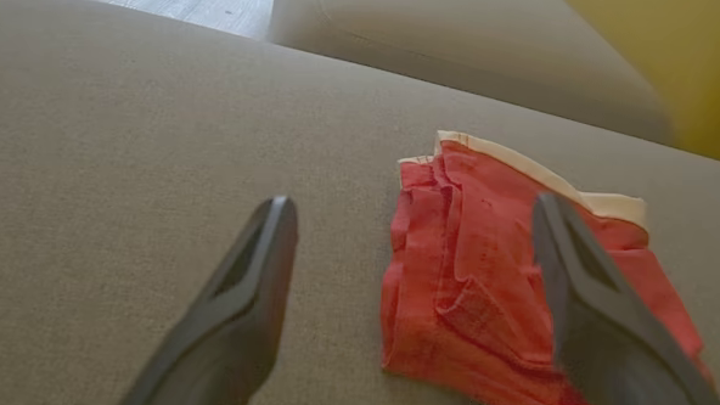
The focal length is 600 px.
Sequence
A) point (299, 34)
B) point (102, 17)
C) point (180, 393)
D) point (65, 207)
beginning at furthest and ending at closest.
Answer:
point (299, 34), point (102, 17), point (65, 207), point (180, 393)

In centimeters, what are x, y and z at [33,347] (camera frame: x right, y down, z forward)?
(-11.6, 5.1, 22.3)

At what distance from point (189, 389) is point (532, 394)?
193mm

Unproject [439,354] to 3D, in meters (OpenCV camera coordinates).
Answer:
(0.032, 0.061, 0.242)

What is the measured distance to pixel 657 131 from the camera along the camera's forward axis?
32.29 inches

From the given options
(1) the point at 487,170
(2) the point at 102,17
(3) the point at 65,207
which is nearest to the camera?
(3) the point at 65,207

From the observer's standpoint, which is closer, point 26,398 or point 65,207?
point 26,398

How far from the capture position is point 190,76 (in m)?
0.404

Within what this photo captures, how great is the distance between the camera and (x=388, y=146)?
393 millimetres

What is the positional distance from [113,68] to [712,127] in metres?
0.776

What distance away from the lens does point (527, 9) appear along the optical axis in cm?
96.4

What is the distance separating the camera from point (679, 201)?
0.448 meters

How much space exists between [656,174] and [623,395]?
468 millimetres

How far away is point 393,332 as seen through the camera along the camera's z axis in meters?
0.251

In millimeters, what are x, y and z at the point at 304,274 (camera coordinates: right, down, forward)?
(-25, 33, 280)

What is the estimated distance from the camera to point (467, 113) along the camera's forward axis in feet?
1.572

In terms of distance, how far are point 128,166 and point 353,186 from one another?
4.67 inches

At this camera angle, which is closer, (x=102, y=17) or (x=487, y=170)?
(x=487, y=170)

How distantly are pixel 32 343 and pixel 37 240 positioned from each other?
53 mm

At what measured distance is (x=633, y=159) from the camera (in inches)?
19.55

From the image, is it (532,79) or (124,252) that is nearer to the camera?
(124,252)

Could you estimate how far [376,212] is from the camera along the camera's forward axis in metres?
0.330

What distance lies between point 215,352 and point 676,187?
482 millimetres
